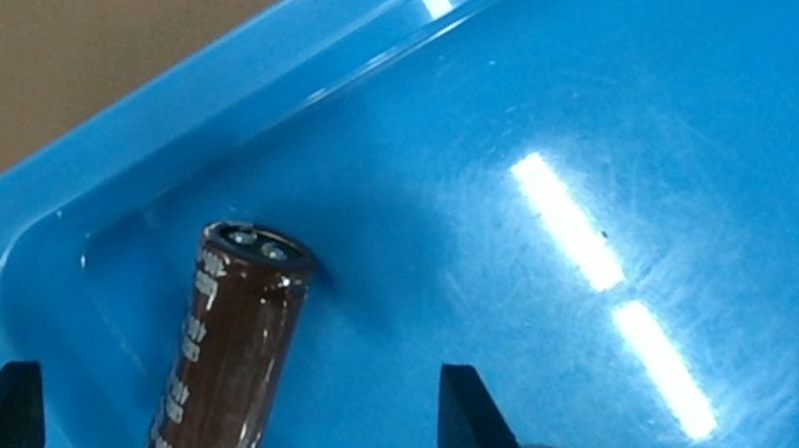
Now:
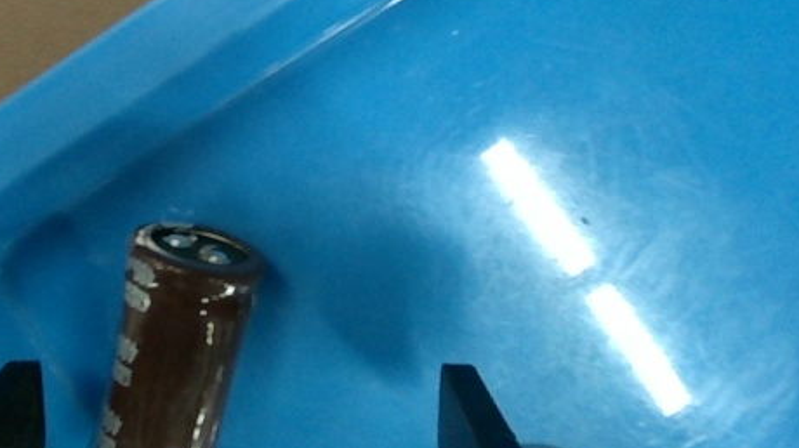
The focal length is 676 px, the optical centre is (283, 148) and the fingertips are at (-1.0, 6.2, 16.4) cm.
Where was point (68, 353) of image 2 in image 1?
[140, 331]
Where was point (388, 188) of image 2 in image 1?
[427, 198]
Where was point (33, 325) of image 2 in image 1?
[110, 306]
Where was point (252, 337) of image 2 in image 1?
[304, 324]
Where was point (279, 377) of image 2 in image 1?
[326, 360]
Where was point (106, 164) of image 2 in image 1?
[182, 169]
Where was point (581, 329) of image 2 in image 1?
[598, 332]
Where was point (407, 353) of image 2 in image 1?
[439, 346]
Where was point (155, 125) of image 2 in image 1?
[224, 137]
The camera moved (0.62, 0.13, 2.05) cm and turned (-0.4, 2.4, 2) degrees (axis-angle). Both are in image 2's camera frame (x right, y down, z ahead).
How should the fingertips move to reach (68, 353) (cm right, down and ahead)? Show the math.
Match in image 1: (140, 331)
Lens distortion: small
With the camera's turn undone = (140, 331) rotated by (0.4, -2.4, -2) degrees = (117, 333)
Parallax in x = 117 − 68 = 49 px
Pixels from centre = 117 − 283 = -166 px
Depth = (focal length × move right − pixels from centre × move ahead) ÷ parallax = (676 × 0.62 − (-166) × 2.05) ÷ 49 = (419.12 − (-340.3)) ÷ 49 = 759.42 ÷ 49 = 15.5 cm
Right of the camera = (x − centre x) × depth ÷ focal length = (68 − 283) × 15.5 ÷ 676 = -4.9 cm
Down from the camera = (y − centre y) × depth ÷ focal length = (353 − 148) × 15.5 ÷ 676 = 4.7 cm
From the fingertips = (right, down, depth) − fingertips = (-4.9, 4.7, 15.5) − (-1.0, 6.2, 16.4) = (-3.9, -1.5, -0.9) cm
Between the fingers? maybe
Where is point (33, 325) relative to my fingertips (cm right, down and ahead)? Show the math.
Match in image 1: (110, 306)
Lens distortion: small
With the camera's turn undone = (110, 306) rotated by (0.4, -2.4, -2) degrees = (85, 309)
Parallax in x = 85 − 33 = 52 px
Pixels from centre = 85 − 283 = -198 px
Depth = (focal length × move right − pixels from centre × move ahead) ÷ parallax = (676 × 0.62 − (-198) × 2.05) ÷ 52 = (419.12 − (-405.9)) ÷ 52 = 825.02 ÷ 52 = 15.9 cm
Right of the camera = (x − centre x) × depth ÷ focal length = (33 − 283) × 15.9 ÷ 676 = -5.9 cm
Down from the camera = (y − centre y) × depth ÷ focal length = (325 − 148) × 15.9 ÷ 676 = 4.2 cm
From the fingertips = (right, down, depth) − fingertips = (-5.9, 4.2, 15.9) − (-1.0, 6.2, 16.4) = (-4.9, -2.0, -0.5) cm
Between the fingers? no
